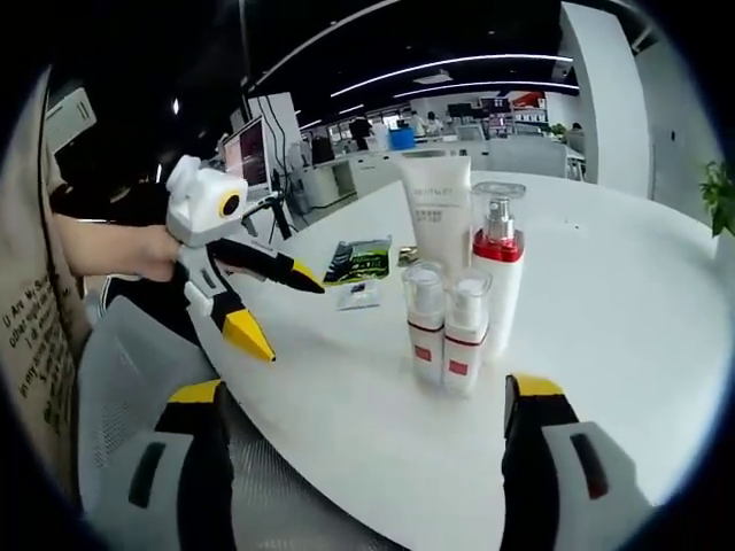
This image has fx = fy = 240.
Find out if pixel x=381, y=125 is farther than 200 cm from the camera yes
Depth check: which is nearer the camera, pixel x=318, y=180 or pixel x=258, y=421? pixel x=258, y=421
Given 200 cm, is pixel x=318, y=145 nearer the camera than that? no
Is pixel x=445, y=426 less than 38 cm out from the lens? yes
Find the distance between pixel x=439, y=371 and the camera. In centimeters, please. Number only. 18.6
Does pixel x=399, y=426 sit beyond the 30 cm mark from the camera? no
Between pixel x=439, y=371 and pixel x=258, y=421, what's the distance, in centimeters? Number only. 18.9
